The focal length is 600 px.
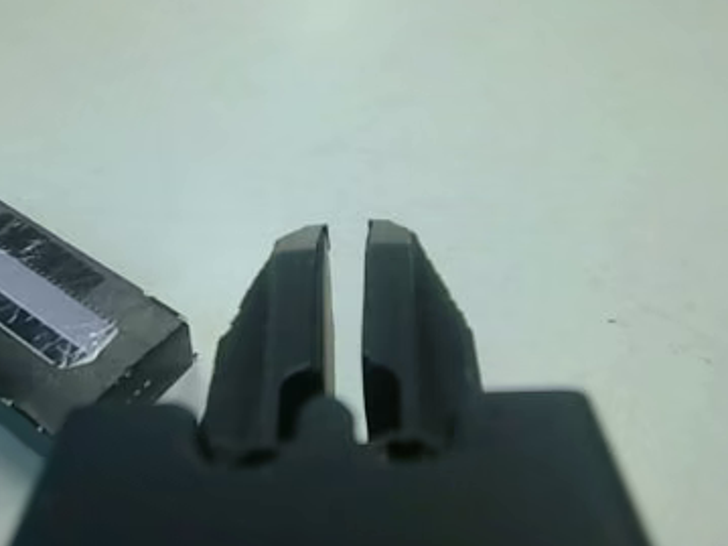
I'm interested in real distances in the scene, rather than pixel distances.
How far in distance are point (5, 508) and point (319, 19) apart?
0.35 meters

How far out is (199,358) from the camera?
0.703 ft

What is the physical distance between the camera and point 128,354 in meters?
0.19

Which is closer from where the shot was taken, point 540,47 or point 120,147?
point 120,147

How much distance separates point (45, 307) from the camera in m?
0.19

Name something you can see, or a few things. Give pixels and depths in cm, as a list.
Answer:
- box (63, 352): 18.4 cm

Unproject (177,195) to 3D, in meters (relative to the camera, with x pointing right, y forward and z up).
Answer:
(-0.086, 0.273, 0.035)

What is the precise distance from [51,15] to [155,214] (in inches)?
8.30

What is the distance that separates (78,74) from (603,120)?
0.30m

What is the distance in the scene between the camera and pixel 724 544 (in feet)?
0.63

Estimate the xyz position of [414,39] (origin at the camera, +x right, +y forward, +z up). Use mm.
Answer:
(34, 407, 158)

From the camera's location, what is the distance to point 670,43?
0.44m

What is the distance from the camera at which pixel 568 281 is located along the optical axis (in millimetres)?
262

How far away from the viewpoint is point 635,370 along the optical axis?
0.23 meters

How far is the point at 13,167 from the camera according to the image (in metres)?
0.27

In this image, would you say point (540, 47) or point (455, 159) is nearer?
point (455, 159)

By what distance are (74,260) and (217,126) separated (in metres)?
0.13

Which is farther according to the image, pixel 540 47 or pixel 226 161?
pixel 540 47
